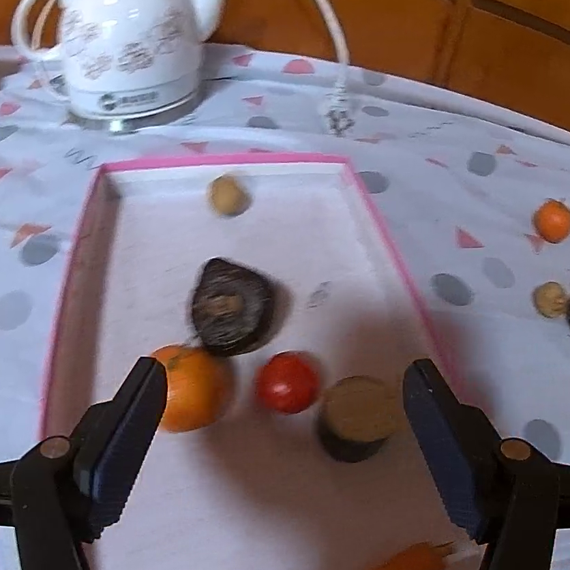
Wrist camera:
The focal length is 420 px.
The red fruit measures thirty-one millimetres across.
The distance between the lens and the red fruit is one hundred eighty-three millimetres.
